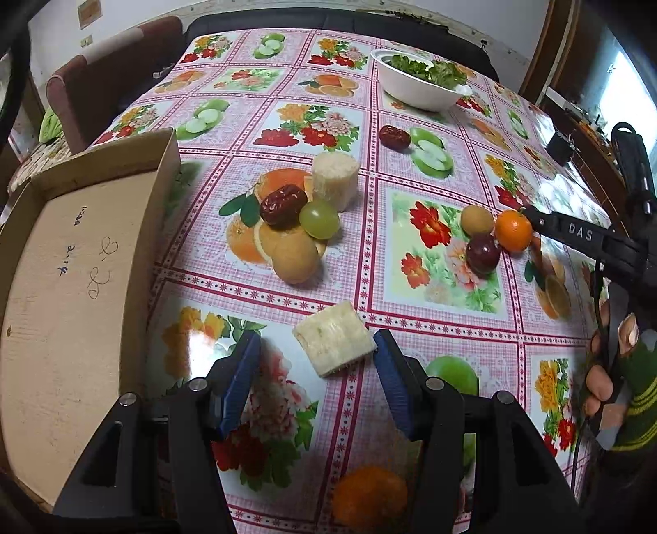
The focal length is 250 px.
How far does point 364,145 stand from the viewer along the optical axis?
0.214 meters

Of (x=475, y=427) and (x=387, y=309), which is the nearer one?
(x=475, y=427)

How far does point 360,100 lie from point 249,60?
0.217 metres

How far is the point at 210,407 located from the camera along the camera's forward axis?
0.068m

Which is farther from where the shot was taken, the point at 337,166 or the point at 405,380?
the point at 337,166

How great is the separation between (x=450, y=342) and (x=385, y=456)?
7.5cm

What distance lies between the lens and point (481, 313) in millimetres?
141

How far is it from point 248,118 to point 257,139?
47mm

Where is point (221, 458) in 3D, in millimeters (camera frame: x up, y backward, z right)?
(-92, -92, -46)

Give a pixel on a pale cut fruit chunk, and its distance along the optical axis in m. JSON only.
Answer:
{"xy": [335, 344], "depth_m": 0.104}

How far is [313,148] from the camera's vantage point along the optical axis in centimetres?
20.6

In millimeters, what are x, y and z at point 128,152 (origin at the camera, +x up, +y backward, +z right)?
(101, -156, -161)

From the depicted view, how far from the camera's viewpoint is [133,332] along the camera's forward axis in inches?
3.64

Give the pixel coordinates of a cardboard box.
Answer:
(74, 288)

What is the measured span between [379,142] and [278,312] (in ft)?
0.617

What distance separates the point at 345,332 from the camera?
0.348 ft

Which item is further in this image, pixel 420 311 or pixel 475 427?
pixel 420 311

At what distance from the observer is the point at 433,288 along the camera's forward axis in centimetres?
14.8

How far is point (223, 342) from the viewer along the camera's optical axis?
123mm
